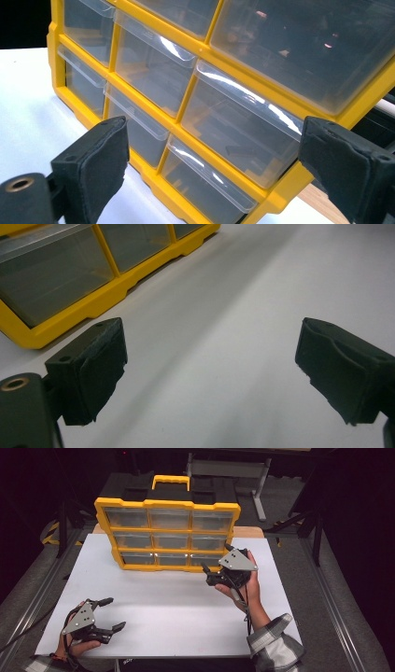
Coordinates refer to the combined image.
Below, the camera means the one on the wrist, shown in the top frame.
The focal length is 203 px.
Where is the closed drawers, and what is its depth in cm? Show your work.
Pixel: (233, 126)
Edges: (191, 98), (292, 160)
Size in the image = sqrt((292 - 191)**2 + (160 - 98)**2) = 119 px
True size ~ 11.0 cm
Depth = focal length * true size / size in the image = 203 * 11.0 / 119 = 18.8 cm
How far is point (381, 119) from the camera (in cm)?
124.9
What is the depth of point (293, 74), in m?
0.148
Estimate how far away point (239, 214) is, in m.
0.217
